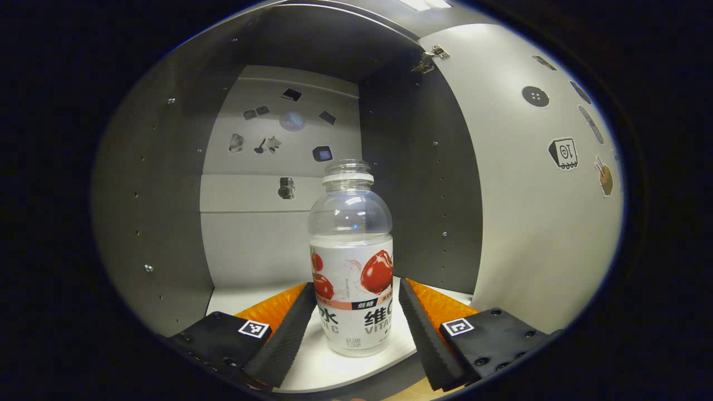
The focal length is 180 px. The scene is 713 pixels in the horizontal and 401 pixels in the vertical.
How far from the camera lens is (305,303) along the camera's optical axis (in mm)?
109

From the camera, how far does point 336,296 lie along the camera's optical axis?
10.7 centimetres

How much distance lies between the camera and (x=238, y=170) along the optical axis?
0.837 ft

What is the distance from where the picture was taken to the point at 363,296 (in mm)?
106

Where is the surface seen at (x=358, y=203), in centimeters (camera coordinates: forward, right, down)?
(12.2, 0.2, -0.1)

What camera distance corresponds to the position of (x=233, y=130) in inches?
9.63

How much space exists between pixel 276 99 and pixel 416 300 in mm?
426

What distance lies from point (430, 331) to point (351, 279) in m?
0.062

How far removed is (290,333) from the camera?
0.071 m

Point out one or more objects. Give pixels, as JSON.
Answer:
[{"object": "open door", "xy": [535, 195]}, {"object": "white cabinet shelf", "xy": [318, 368]}]

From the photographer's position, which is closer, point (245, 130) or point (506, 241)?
point (506, 241)

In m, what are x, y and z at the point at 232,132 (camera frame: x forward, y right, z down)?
(0.244, -0.226, -0.148)

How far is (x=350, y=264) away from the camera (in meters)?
0.106

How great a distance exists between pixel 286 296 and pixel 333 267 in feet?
0.162

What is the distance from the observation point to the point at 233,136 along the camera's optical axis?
246 millimetres

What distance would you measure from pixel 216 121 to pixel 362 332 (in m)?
0.402

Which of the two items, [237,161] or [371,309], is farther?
[237,161]

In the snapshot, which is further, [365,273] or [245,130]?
[245,130]
